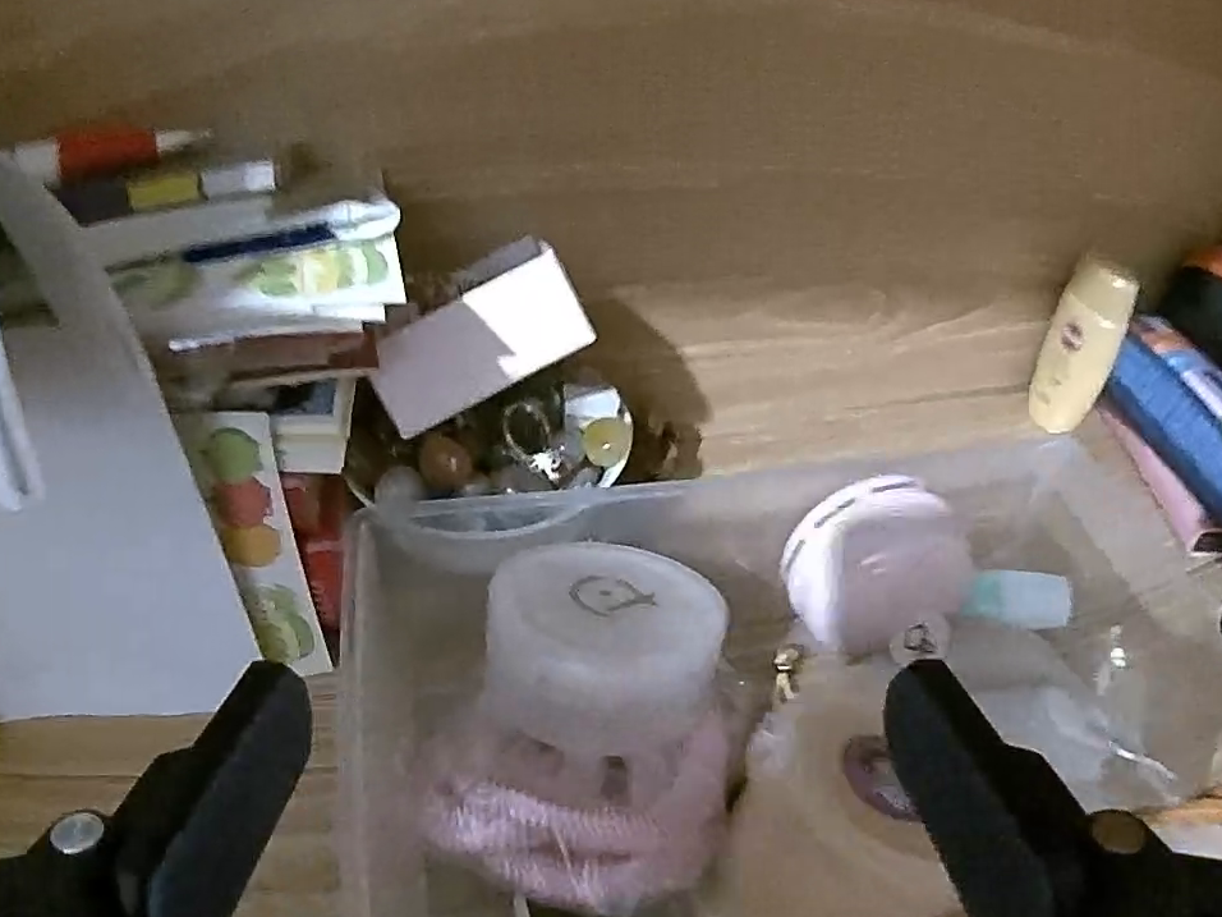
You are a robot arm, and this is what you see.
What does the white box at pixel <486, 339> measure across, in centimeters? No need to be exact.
3
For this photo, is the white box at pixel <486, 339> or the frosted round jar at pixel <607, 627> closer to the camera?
frosted round jar
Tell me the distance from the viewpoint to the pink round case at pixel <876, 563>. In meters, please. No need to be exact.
0.23
